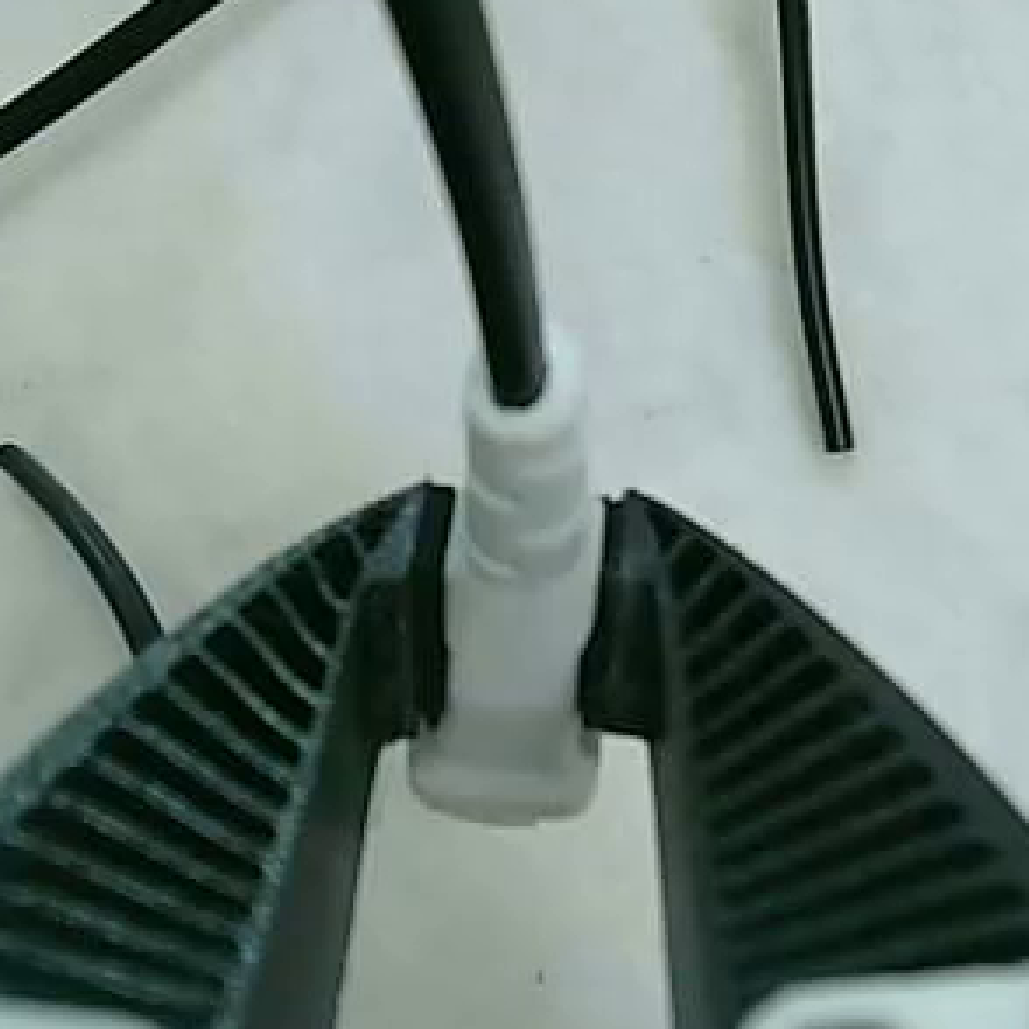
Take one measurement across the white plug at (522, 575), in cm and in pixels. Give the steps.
Physical span ≈ 1.2 cm
Edge pixels: (444, 573), (595, 578)
Apparent span = √((595 − 444)² + (578 − 573)²) = 151 px
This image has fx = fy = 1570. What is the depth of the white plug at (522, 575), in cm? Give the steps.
Depth = focal length × physical span / apparent span = 1570 × 1.2 / 151 = 12.5 cm
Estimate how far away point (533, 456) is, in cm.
11.2
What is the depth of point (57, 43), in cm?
22.0
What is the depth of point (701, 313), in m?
0.188
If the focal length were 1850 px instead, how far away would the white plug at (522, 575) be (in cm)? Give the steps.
Depth = focal length × physical span / apparent span = 1850 × 1.2 / 151 = 14.7 cm
